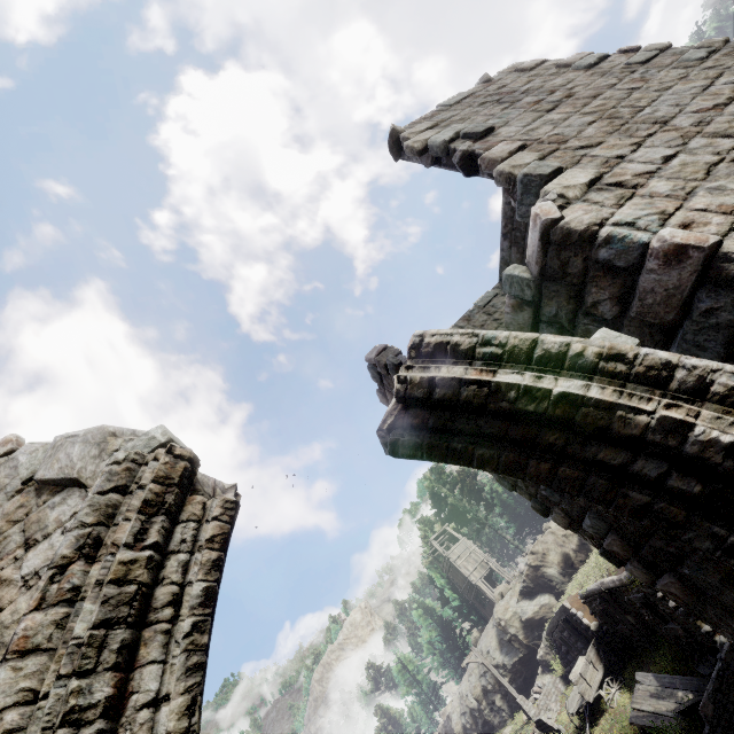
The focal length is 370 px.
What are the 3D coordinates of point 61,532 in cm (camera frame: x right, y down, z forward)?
(-202, 109, 242)

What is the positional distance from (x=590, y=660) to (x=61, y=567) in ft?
71.6

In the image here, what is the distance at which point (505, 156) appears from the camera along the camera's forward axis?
472cm

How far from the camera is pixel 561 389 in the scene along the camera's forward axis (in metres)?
2.09

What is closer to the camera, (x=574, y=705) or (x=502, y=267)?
(x=502, y=267)

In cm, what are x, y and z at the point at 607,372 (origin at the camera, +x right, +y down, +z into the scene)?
(138, 3, 211)

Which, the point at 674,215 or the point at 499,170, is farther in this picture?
the point at 499,170

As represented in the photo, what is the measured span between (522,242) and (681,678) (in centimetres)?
1361

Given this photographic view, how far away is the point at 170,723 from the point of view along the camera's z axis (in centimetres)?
177

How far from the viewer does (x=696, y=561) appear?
495 centimetres

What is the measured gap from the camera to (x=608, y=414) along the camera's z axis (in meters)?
2.01

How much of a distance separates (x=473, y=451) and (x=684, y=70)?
7.02m

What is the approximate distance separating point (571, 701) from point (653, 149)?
21.6 m

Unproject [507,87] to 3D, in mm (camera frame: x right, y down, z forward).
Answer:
(2666, -5300, 6965)

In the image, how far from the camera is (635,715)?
11180 mm

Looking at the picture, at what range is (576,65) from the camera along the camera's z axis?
669cm

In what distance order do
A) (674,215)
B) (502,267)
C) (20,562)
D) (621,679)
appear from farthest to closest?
1. (621,679)
2. (502,267)
3. (674,215)
4. (20,562)

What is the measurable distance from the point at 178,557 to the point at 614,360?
111 inches

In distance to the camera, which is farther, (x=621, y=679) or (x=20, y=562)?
(x=621, y=679)

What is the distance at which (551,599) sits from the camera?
27047 mm

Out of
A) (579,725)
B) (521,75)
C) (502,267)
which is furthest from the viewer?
(579,725)

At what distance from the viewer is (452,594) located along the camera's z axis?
45656 mm

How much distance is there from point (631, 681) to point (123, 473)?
20812mm
